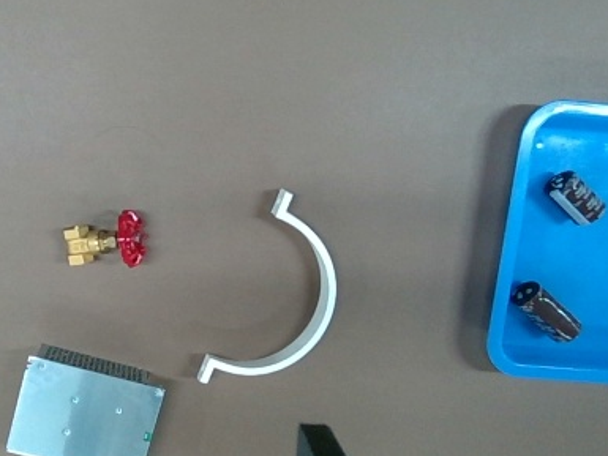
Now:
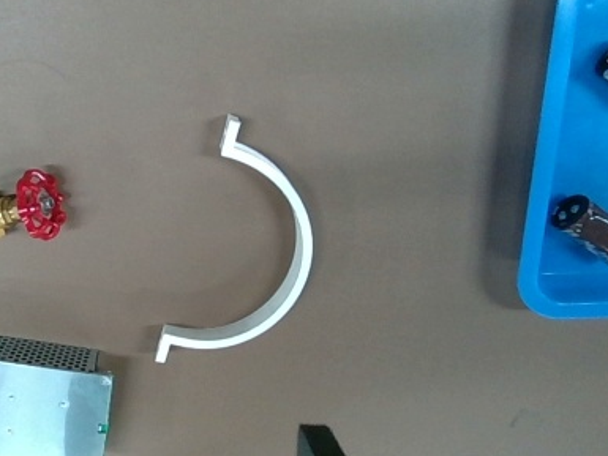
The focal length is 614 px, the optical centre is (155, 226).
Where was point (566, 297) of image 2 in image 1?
[522, 360]
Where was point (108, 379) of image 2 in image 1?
[160, 391]
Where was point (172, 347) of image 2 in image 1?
[215, 370]
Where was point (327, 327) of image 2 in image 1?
[336, 370]
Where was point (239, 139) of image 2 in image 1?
[288, 208]
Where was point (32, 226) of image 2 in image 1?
[125, 252]
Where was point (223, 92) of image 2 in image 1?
[278, 171]
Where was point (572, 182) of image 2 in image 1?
[527, 272]
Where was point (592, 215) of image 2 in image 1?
[541, 297]
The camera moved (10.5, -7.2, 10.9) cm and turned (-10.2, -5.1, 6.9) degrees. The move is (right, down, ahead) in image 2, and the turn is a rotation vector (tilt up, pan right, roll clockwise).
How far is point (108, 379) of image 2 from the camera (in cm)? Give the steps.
Same point in image 1: (160, 391)
Lens distortion: small
Corrected for the turn = (160, 391) rotated by (10.2, 5.1, -6.9) degrees = (227, 274)
Disparity in x = 227 - 108 = 119 px
Pixels from centre = 227 - 155 = 72 px
Depth = (focal length * move right - pixels from centre * move ahead) / disparity = (614 * 10.5 - 72 * 10.9) / 119 = (6447 - 784.8) / 119 = 5662.2 / 119 = 47.6 cm
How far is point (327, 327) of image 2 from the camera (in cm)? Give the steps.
Same point in image 1: (336, 370)
Lens distortion: small
Corrected for the turn = (336, 370) rotated by (10.2, 5.1, -6.9) degrees = (402, 235)
Disparity in y = 235 - 327 = -92 px
Pixels from centre = 235 - 226 = 9 px
Depth = (focal length * move down - pixels from centre * move ahead) / disparity = (614 * (-7.2) - 9 * 10.9) / (-92) = (-4420.8 - 98.1) / (-92) = -4518.9 / (-92) = 49.1 cm
